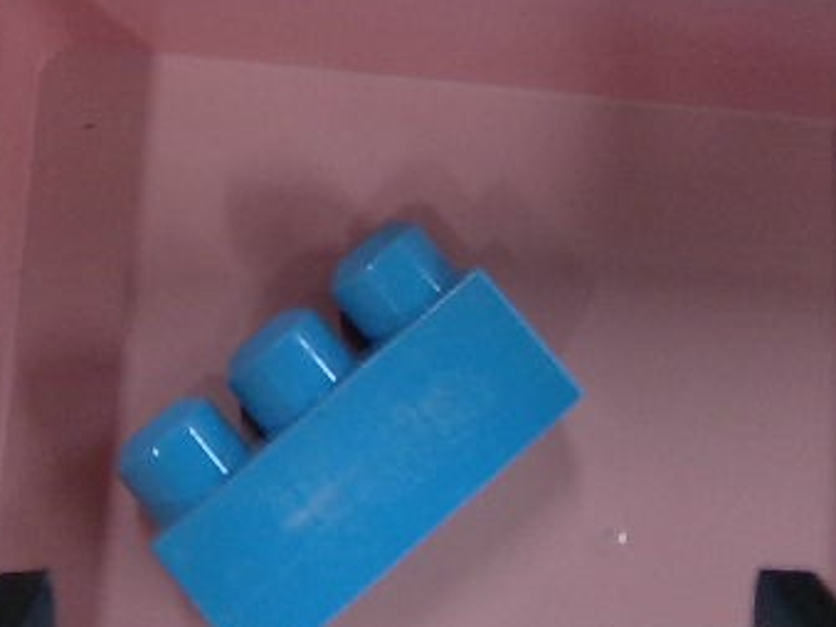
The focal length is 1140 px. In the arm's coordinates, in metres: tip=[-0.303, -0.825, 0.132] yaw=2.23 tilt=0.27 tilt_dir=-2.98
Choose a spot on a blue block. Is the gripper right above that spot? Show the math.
Blue block: pixel (346, 465)
Going straight down, the gripper lands at: (334, 489)
Offset right in the image ~ 0.003 m
Offset up in the image ~ 0.005 m
Image right, in the arm's axes = (cos(yaw), sin(yaw)) = (cos(2.23), sin(2.23)) = (-0.612, 0.790)
Image up, in the arm's axes = (-sin(yaw), cos(yaw)) = (-0.790, -0.612)
Move = offset right * image right + offset up * image up = 0.003 * (-0.612, 0.790) + 0.005 * (-0.790, -0.612) = (-0.006, -0.001) m
New position = tip + move = (-0.303, -0.825) + (-0.006, -0.001) = (-0.309, -0.826) m
Distance to move = sqrt((-0.006)**2 + (-0.001)**2) = 0.006 m
Lined up (within 0.02 m)? 0.006 < 0.02, so yes
